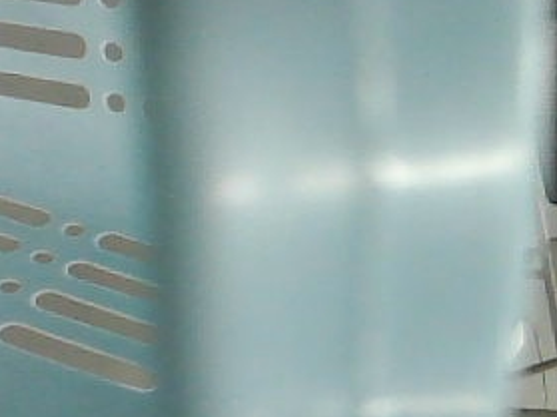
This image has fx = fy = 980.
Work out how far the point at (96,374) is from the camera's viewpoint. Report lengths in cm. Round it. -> Approx. 26 cm
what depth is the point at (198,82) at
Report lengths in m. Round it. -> Approx. 0.05 m
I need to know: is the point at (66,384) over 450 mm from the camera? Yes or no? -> No
